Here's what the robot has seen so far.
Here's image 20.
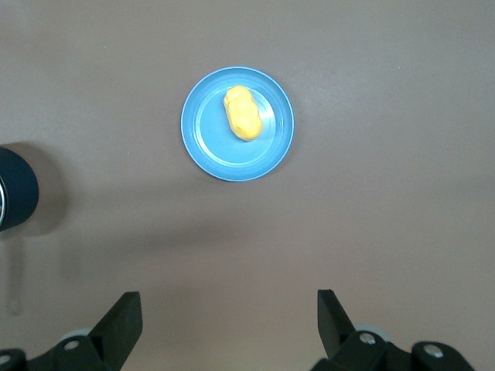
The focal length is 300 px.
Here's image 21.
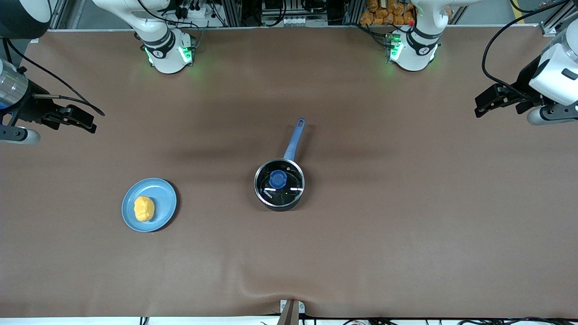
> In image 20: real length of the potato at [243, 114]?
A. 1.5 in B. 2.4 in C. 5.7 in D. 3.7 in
D.
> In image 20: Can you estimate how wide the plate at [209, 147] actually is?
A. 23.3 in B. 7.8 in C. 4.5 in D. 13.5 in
B.
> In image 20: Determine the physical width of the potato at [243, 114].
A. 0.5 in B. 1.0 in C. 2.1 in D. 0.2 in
C.
